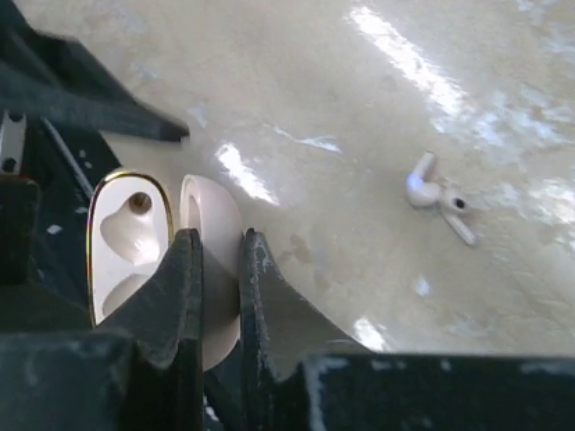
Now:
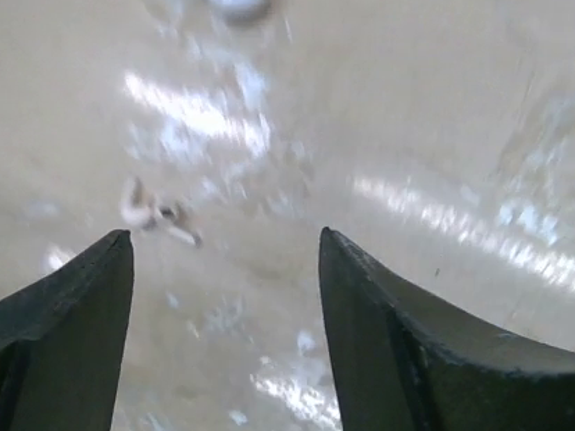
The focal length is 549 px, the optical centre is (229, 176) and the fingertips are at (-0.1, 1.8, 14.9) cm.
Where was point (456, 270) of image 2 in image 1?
out of view
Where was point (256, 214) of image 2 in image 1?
[551, 241]
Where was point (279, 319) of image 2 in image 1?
[532, 354]
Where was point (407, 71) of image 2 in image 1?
out of view
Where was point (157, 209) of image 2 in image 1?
[447, 194]
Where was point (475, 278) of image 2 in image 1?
out of view
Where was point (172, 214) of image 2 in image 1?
[462, 205]
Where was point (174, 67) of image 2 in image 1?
[520, 52]
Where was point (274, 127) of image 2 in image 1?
out of view
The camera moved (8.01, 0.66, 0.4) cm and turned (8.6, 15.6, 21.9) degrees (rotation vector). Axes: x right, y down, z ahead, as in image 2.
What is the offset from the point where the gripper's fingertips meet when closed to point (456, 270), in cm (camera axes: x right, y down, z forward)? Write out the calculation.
Same point in image 1: out of view, so can't triangulate
Depth ~ 27.2 cm
Right of the camera ~ 11.4 cm
Down from the camera ~ 4.7 cm
Offset = (right, down, depth) - fingertips = (11.4, 4.7, 27.2) - (-0.1, 1.8, 14.9) = (11.5, 2.9, 12.3) cm
Would the fingertips close on that exact spot? no
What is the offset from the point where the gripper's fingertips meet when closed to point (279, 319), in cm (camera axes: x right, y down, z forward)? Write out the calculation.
Same point in image 1: (532, 354)
Lens distortion: small
Corrected for the turn = (532, 354) rotated by (-8.6, -15.6, -21.9) degrees = (424, 329)
Parallax in x = 424 - 279 = 145 px
Pixels from centre = 424 - 229 = 195 px
Depth = (focal length * move right - pixels from centre * move ahead) / parallax = (549 * 8.01 - 195 * 0.4) / 145 = (4397.49 - 78) / 145 = 4319.49 / 145 = 29.8 cm
Right of the camera = (x - centre x) * depth / focal length = (279 - 229) * 29.8 / 549 = 2.7 cm
Down from the camera = (y - centre y) * depth / focal length = (319 - 176) * 29.8 / 549 = 7.8 cm
Offset = (right, down, depth) - fingertips = (2.7, 7.8, 29.8) - (-0.1, 1.8, 14.9) = (2.8, 6.0, 14.9) cm
Would the fingertips close on that exact spot? no
